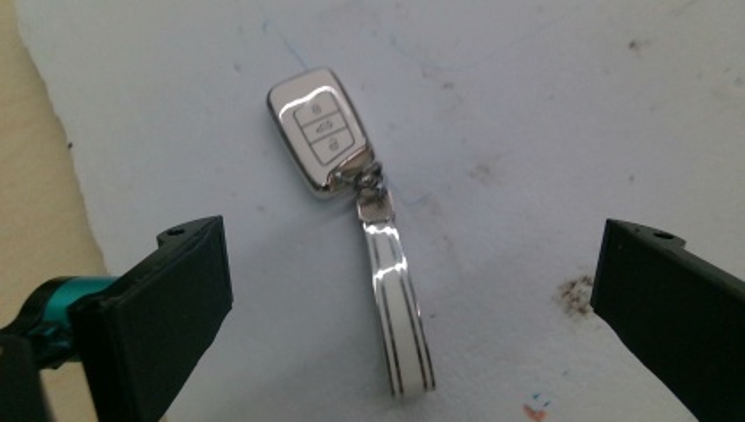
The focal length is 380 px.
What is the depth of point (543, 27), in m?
0.231
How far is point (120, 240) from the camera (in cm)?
18.4
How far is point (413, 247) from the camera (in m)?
0.182
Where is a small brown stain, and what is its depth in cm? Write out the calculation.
Location: (575, 289)
Edge pixels: (575, 278), (575, 317)
Apparent size = 317 - 278 = 39 px
Actual size ~ 1.7 cm
Depth = focal length * actual size / apparent size = 380 * 1.7 / 39 = 16.6 cm
